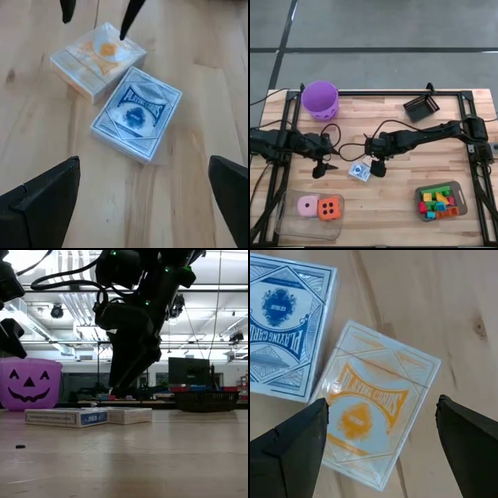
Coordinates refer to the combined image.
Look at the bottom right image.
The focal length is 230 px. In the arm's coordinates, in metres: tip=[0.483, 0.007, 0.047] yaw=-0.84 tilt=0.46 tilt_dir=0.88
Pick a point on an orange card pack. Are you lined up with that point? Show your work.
Orange card pack: at (368, 402)
Spot straight below the gripper: (385, 406)
Gap right in the image ≈ -0.010 m
Gap up in the image ≈ 0.004 m
Image right, in the arm's axes = (cos(yaw), sin(yaw)) = (cos(-0.84), sin(-0.84)) = (0.667, -0.745)
Image up, in the arm's axes = (-sin(yaw), cos(yaw)) = (0.745, 0.667)
Move = gap right × image right + gap up × image up = -0.010 × (0.667, -0.745) + 0.004 × (0.745, 0.667) = (-0.004, 0.010) m
Goal = tip + move = (0.483, 0.007) + (-0.004, 0.010) = (0.479, 0.017) m
Distance to move = √((-0.004)² + 0.010²) = 0.011 m
Lined up (within 0.02 m)? 0.011 < 0.02, so yes
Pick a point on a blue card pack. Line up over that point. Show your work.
Blue card pack: at (275, 324)
Spot straight below the gripper: (385, 406)
Gap right in the image ≈ -0.071 m
Gap up in the image ≈ 0.053 m
Image right, in the arm's axes = (cos(yaw), sin(yaw)) = (cos(-0.84), sin(-0.84)) = (0.667, -0.745)
Image up, in the arm's axes = (-sin(yaw), cos(yaw)) = (0.745, 0.667)
Move = gap right × image right + gap up × image up = -0.071 × (0.667, -0.745) + 0.053 × (0.745, 0.667) = (-0.008, 0.088) m
Goal = tip + move = (0.483, 0.007) + (-0.008, 0.088) = (0.475, 0.095) m
Distance to move = √((-0.008)² + 0.088²) = 0.088 m
Lined up before the move (within 0.02 m)? 0.088 ≥ 0.02, so no
